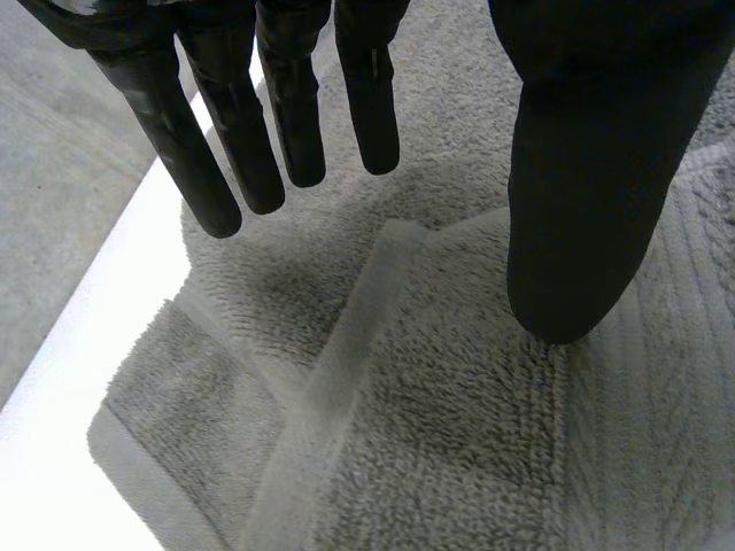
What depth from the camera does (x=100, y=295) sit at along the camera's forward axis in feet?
1.563

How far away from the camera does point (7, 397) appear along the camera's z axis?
0.490m

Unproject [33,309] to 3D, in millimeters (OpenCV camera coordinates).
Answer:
(-382, 34, 510)

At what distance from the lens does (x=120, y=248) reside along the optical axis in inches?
20.11

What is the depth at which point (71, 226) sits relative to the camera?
536 mm

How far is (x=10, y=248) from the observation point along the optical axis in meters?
0.495

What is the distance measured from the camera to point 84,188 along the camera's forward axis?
0.545 meters

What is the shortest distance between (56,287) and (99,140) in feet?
0.617

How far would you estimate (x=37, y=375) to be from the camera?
0.471 meters

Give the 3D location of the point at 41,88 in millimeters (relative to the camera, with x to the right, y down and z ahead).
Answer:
(-377, -220, 515)

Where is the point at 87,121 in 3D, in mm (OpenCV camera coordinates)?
(-344, -194, 548)

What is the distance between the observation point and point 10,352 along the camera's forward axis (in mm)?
495

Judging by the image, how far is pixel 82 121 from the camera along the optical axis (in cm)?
54.4
